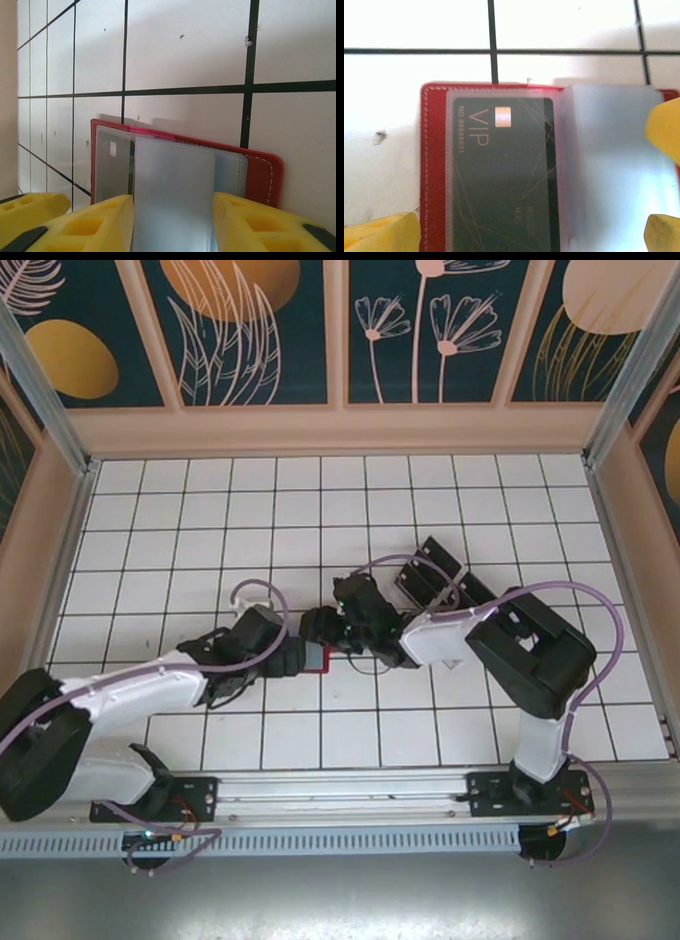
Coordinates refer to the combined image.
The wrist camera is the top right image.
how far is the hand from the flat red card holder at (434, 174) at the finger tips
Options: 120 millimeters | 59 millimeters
59 millimeters
